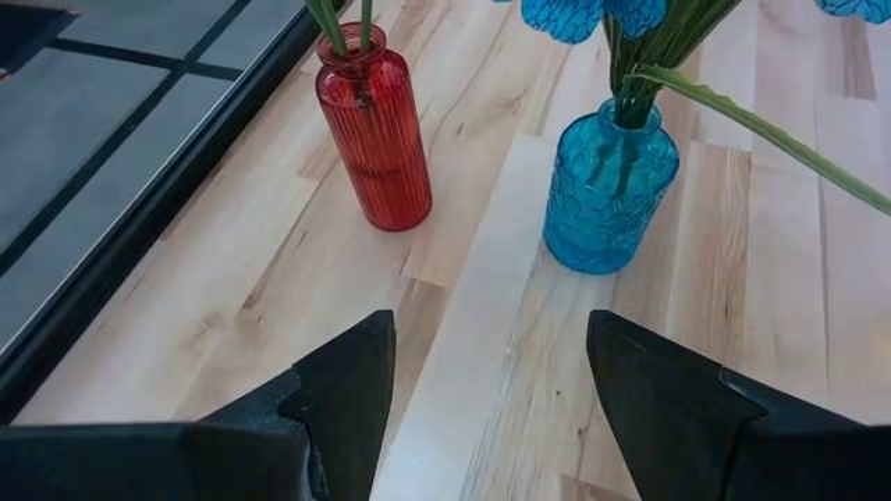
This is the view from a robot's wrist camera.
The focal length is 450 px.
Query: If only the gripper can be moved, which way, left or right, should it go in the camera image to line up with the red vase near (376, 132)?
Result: left
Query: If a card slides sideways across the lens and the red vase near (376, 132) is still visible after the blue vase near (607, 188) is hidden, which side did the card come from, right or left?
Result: right
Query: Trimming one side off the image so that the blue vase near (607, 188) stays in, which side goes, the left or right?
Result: left
